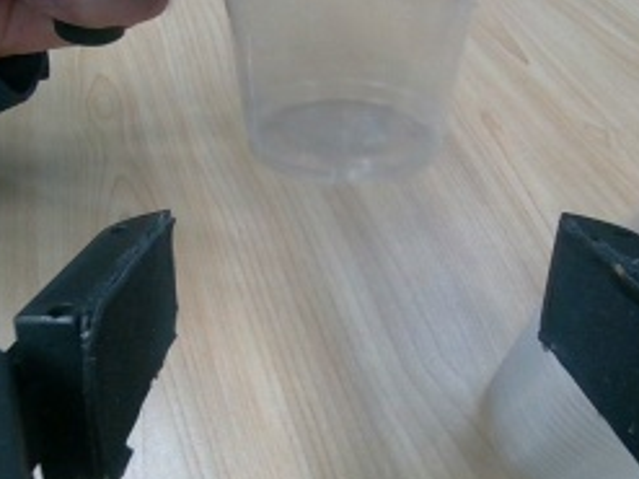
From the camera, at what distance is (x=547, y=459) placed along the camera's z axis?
20.2 cm

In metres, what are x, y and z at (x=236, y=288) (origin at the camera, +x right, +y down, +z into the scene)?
(-0.041, 0.024, 0.277)

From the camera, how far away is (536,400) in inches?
7.62

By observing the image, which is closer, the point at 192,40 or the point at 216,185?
the point at 216,185

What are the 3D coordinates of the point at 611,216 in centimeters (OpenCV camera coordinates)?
(15.8, -1.3, 30.7)

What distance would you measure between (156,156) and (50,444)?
27.5 cm

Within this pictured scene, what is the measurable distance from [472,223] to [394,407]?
111 mm

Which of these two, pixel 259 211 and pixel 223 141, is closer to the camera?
pixel 259 211

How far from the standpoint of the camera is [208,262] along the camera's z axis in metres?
0.29

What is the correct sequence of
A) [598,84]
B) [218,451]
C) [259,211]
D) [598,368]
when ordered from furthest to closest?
[598,84], [259,211], [218,451], [598,368]

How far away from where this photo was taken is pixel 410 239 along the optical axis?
0.971 feet

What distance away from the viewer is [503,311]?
10.71 inches

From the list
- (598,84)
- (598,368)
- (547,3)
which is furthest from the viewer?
(547,3)

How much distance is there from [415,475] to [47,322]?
0.642ft

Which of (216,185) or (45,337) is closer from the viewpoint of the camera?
(45,337)

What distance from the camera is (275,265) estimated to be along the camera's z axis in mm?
285

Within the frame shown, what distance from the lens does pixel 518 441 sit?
8.43 inches

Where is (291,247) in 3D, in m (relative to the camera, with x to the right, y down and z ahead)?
(-0.015, 0.004, 0.292)

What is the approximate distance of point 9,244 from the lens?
292 mm

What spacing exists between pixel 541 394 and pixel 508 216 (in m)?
0.14

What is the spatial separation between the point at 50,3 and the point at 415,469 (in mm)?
214

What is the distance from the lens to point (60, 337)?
0.07 metres

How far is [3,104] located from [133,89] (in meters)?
0.14
